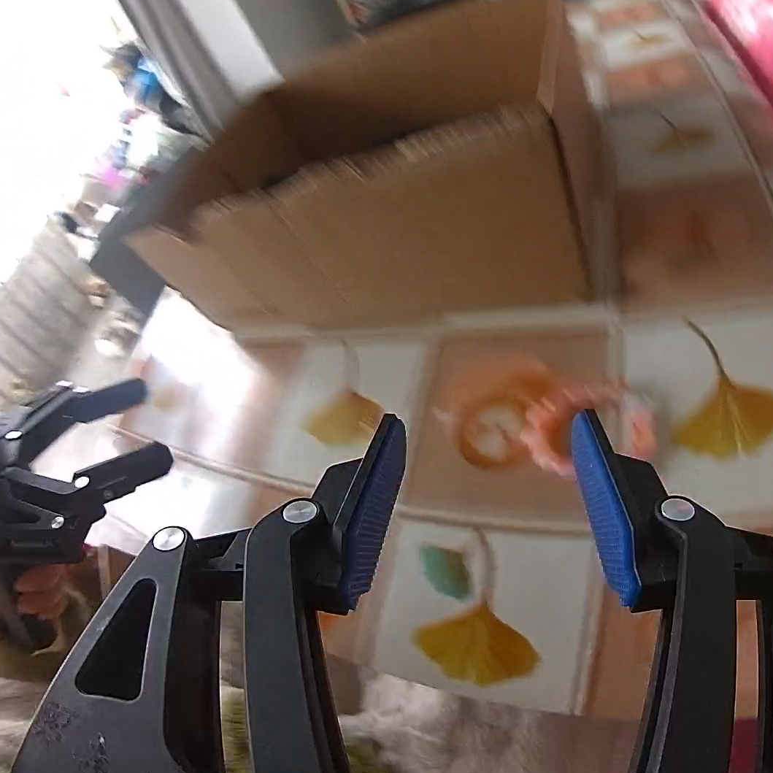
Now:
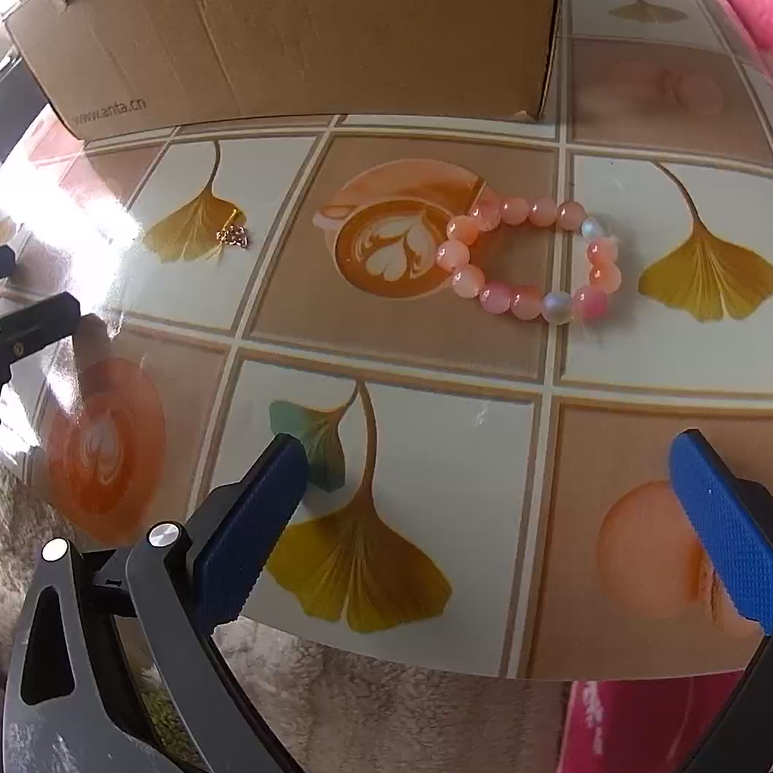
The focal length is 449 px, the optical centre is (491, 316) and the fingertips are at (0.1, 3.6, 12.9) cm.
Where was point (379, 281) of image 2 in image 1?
[486, 458]
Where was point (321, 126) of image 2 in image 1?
[424, 325]
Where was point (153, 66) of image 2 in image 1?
[278, 288]
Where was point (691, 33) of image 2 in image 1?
[718, 156]
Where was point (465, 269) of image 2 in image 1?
[544, 445]
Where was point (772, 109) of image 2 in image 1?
out of view
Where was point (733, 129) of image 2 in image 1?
[756, 265]
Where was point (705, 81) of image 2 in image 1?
[731, 215]
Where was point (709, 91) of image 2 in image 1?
[735, 226]
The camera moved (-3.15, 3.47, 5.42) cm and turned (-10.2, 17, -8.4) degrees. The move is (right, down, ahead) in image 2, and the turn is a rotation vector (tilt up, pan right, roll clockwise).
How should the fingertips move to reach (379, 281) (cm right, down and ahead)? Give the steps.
In image 1: (486, 458)
Lens distortion: too large to triangulate
Depth ≈ 13.5 cm
Right of the camera = (x - centre x) · depth / focal length = (379 - 491) · 13.5 / 449 = -3.4 cm
Down from the camera = (y - centre y) · depth / focal length = (281 - 316) · 13.5 / 449 = -1.1 cm
Offset = (right, down, depth) - fingertips = (-3.4, -1.1, 13.5) - (0.1, 3.6, 12.9) = (-3.5, -4.7, 0.6) cm
Between the fingers? no
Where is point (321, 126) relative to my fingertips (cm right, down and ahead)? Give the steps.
In image 1: (424, 325)
Lens distortion: too large to triangulate
Depth ≈ 16.9 cm
Right of the camera ≈ -7.3 cm
Down from the camera ≈ -8.1 cm
Offset = (right, down, depth) - fingertips = (-7.3, -8.1, 16.9) - (0.1, 3.6, 12.9) = (-7.4, -11.7, 4.0) cm
Between the fingers? no
